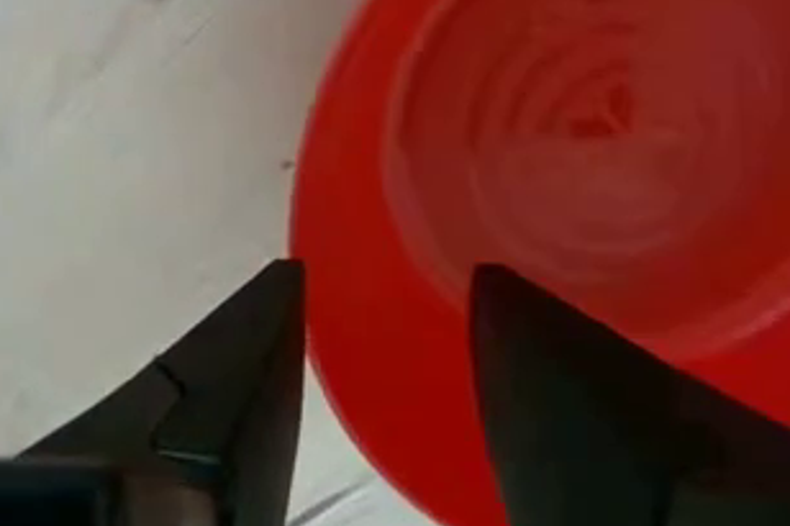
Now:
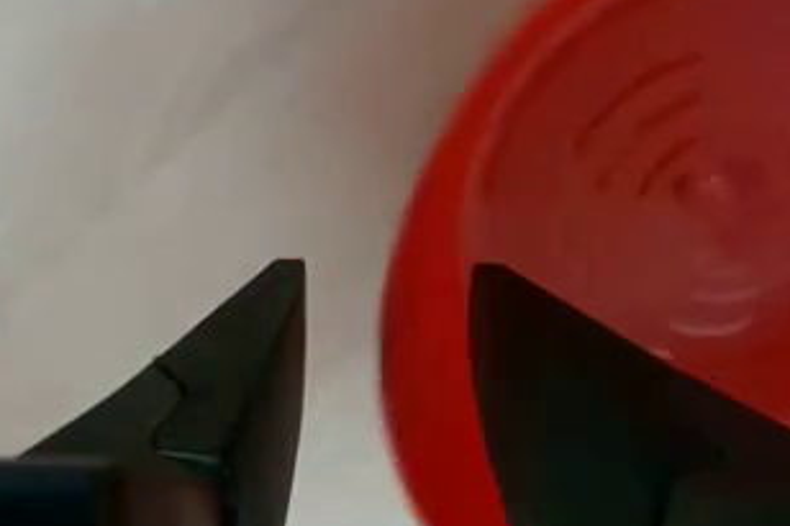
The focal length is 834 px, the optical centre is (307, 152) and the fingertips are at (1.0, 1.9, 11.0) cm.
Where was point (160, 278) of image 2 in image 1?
[68, 221]
